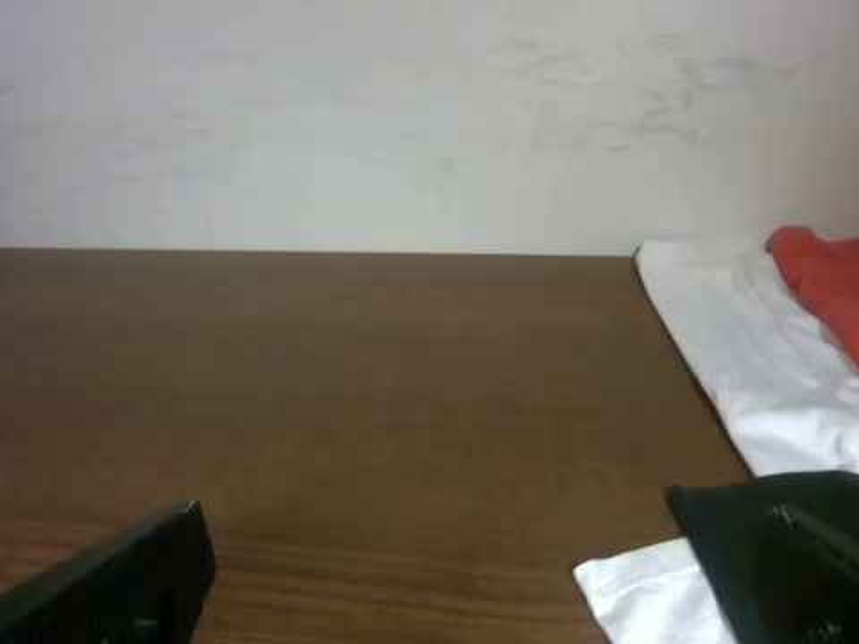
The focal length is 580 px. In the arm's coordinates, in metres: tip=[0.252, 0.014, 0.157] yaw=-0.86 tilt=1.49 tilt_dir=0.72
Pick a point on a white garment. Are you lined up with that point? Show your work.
White garment: at (806, 421)
Where the gripper would land, going straight down: below the image
Gap right in the image ≈ 0.202 m
Gap up in the image ≈ 0.225 m
Image right, in the arm's axes = (cos(yaw), sin(yaw)) = (cos(-0.86), sin(-0.86)) = (0.652, -0.758)
Image up, in the arm's axes = (-sin(yaw), cos(yaw)) = (0.758, 0.652)
Move = gap right · image right + gap up · image up = 0.202 · (0.652, -0.758) + 0.225 · (0.758, 0.652) = (0.302, -0.006) m
New position = tip + move = (0.252, 0.014) + (0.302, -0.006) = (0.554, 0.008) m
Distance to move = √(0.302² + (-0.006)²) = 0.302 m
Lined up (within 0.02 m)? 0.302 ≥ 0.02, so no
